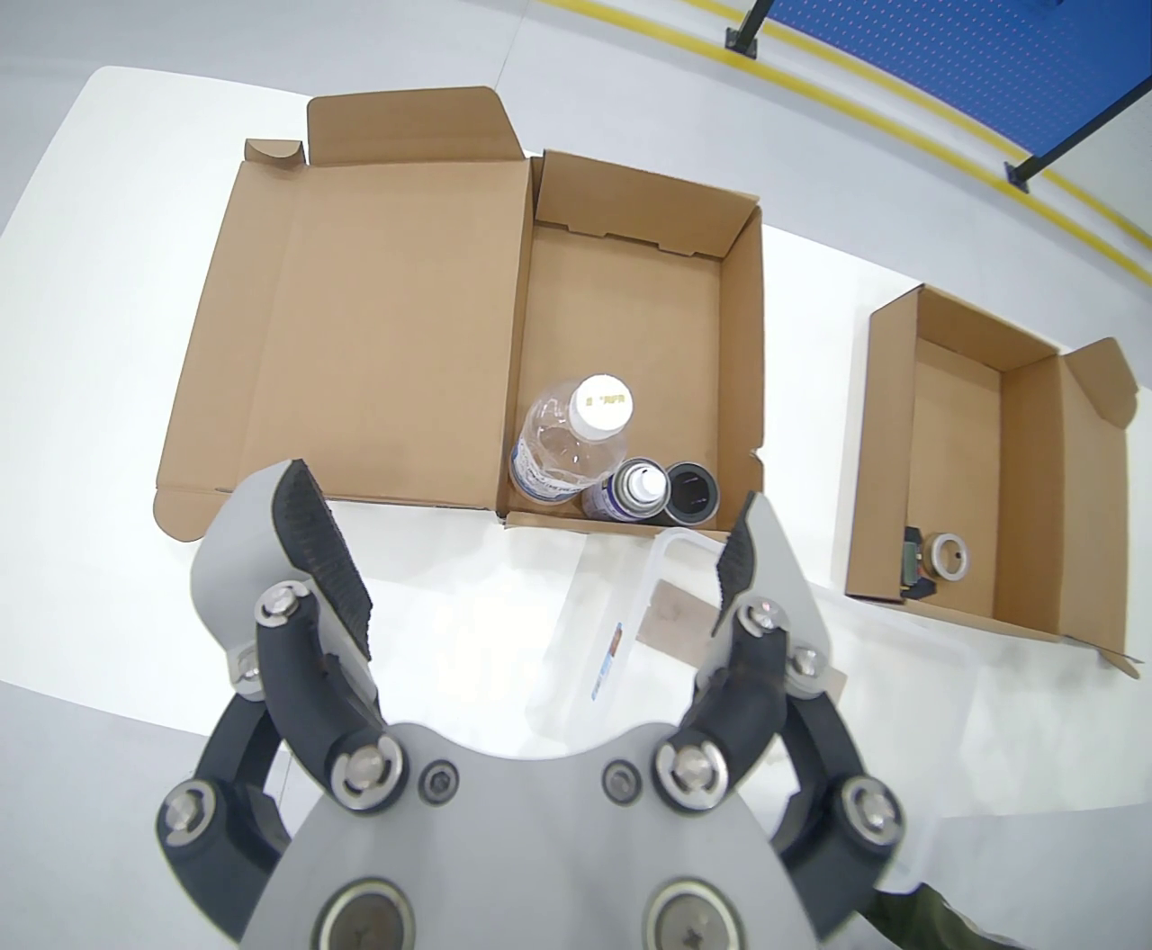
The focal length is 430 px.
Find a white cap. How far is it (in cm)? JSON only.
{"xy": [598, 410], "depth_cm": 21.3}
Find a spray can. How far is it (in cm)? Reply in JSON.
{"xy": [634, 493], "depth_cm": 29.5}
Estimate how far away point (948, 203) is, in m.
1.655
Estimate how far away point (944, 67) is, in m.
1.510
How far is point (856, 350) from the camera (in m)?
0.467
